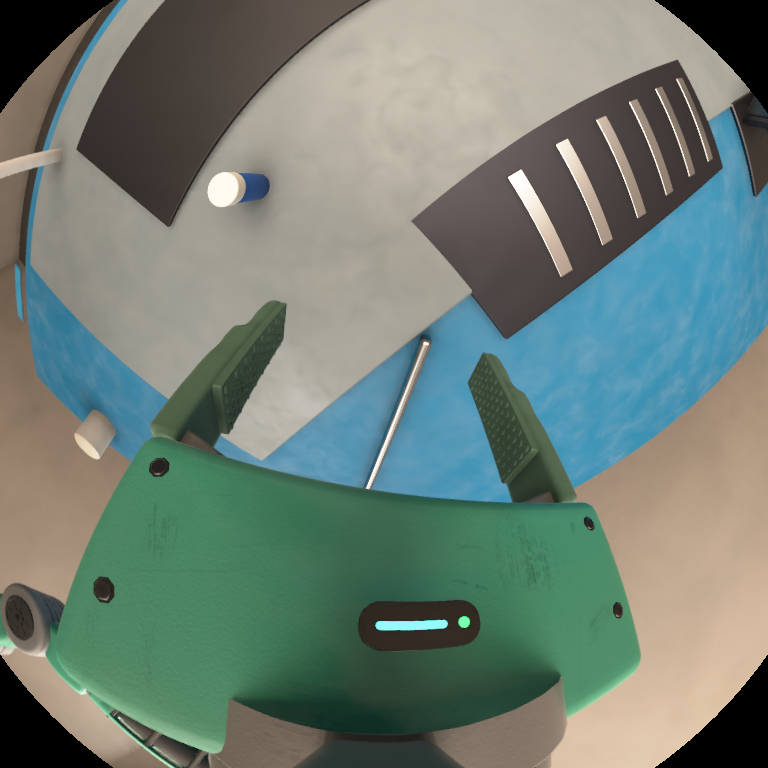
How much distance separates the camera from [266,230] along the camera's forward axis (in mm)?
171

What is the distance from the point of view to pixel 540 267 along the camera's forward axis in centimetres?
18.2

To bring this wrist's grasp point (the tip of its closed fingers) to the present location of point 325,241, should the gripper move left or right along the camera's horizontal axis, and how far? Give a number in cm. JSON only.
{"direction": "left", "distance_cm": 4.1}

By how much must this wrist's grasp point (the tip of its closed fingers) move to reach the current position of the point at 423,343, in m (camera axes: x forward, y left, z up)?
(0.076, -0.031, 0.012)

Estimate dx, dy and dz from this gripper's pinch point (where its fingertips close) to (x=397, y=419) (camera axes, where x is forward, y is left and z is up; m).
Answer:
(0.129, -0.013, -0.055)

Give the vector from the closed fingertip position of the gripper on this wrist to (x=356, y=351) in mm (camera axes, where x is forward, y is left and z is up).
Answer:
(91, 23, 7)

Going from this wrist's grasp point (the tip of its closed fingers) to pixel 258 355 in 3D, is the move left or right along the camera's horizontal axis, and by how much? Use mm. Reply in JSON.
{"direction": "left", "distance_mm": 50}

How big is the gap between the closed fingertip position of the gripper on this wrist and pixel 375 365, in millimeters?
100

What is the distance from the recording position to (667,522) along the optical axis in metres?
0.453

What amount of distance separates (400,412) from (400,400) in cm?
1.4

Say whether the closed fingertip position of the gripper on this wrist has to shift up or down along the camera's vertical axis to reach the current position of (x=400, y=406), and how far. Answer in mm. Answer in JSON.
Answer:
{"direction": "down", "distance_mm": 41}

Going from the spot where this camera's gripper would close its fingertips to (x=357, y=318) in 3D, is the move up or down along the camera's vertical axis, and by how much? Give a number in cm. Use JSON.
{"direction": "up", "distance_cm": 3.1}

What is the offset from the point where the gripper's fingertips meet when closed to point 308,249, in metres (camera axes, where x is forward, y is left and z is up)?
(0.037, 0.054, 0.076)

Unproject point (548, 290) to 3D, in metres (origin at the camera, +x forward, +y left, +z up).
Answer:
(0.193, -0.133, 0.075)

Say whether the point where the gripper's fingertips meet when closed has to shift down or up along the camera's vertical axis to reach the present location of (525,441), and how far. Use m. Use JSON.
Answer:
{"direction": "down", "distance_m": 0.042}

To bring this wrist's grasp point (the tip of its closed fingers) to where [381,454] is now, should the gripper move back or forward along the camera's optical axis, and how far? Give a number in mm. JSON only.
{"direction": "forward", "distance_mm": 165}

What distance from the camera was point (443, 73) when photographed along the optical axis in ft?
0.322

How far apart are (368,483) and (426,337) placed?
0.216 m

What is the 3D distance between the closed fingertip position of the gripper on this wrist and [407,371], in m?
0.106
